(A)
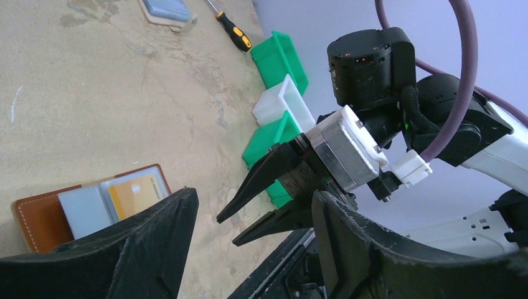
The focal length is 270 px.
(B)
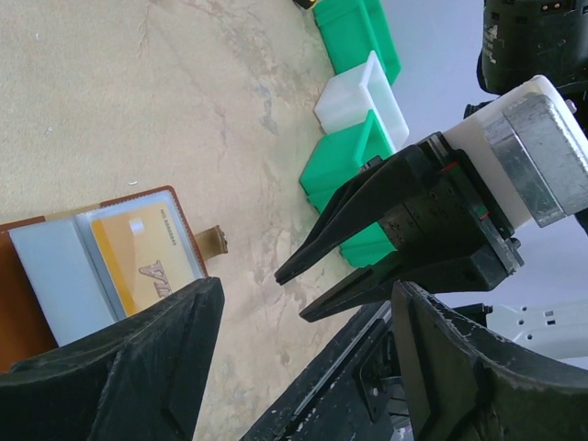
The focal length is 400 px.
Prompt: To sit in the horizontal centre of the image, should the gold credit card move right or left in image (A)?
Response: right

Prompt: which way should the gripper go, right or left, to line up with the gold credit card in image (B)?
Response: left

